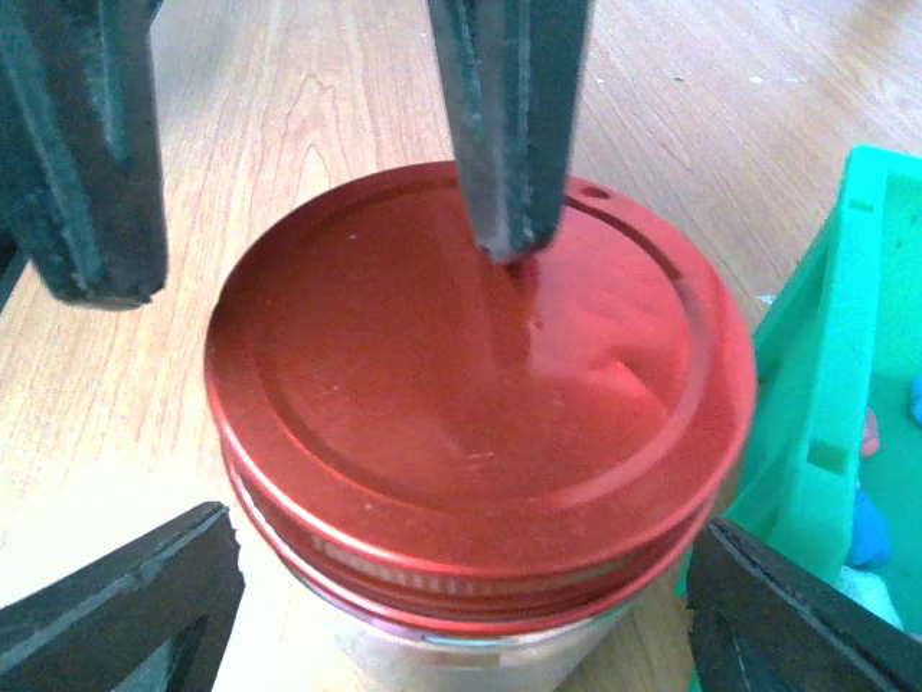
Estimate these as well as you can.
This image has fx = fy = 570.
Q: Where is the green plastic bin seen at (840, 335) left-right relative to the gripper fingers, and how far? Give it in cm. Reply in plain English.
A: 8.2 cm right or so.
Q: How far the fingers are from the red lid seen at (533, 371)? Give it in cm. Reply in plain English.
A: Estimated at 4.6 cm.
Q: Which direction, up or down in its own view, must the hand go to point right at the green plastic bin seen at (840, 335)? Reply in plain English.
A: Direction: up.
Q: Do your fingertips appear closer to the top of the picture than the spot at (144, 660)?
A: Yes.
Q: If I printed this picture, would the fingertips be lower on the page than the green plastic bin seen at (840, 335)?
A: Yes.
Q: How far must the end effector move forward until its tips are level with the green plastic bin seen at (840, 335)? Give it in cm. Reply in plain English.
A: Roughly 4.3 cm ahead of the tips.
